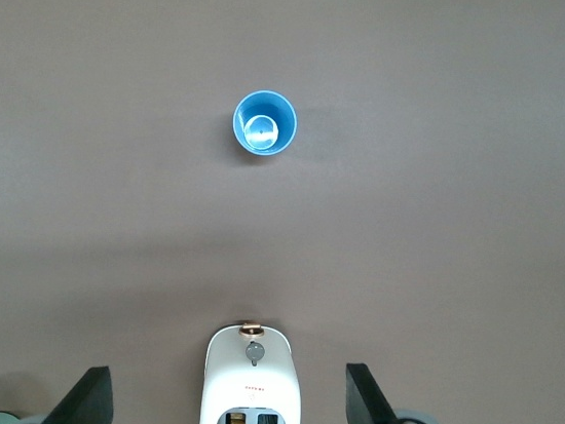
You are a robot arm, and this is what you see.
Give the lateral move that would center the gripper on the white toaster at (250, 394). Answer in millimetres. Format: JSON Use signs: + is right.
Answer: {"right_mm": 7}
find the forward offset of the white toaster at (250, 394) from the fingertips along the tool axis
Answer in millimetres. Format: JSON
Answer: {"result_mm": 312}
